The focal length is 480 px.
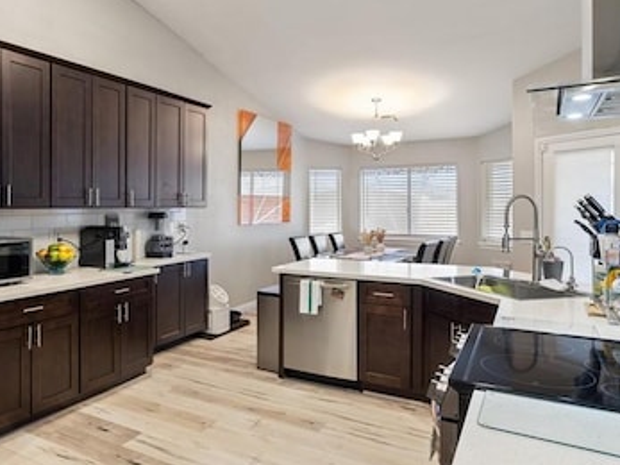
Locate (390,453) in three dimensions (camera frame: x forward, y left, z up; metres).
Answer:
(2.83, -0.40, -1.20)

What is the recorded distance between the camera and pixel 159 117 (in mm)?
4204

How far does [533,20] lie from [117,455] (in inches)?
183

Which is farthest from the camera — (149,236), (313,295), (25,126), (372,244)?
(372,244)

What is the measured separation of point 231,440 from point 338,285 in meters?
1.32

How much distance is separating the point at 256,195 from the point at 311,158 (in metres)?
1.92

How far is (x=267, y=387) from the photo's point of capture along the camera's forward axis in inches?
144

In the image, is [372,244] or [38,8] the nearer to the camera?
[38,8]

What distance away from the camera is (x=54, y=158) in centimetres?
312

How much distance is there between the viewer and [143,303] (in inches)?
143

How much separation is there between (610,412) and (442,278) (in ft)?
7.48

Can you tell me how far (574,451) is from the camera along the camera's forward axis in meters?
0.99

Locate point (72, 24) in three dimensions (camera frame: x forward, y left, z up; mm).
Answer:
(3594, 1964, 1717)

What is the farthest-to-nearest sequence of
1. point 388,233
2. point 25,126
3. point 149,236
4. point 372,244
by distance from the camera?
point 388,233 → point 372,244 → point 149,236 → point 25,126

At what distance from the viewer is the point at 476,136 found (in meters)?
7.83

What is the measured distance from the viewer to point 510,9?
426 centimetres

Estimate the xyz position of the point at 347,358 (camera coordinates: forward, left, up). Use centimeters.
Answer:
(366, -23, -91)

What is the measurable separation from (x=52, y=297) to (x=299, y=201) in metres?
5.13

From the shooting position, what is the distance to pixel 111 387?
11.1 ft

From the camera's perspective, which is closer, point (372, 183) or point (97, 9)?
point (97, 9)

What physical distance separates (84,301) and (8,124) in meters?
1.26

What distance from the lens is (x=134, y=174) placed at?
3.92 meters

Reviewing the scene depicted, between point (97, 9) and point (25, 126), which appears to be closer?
point (25, 126)
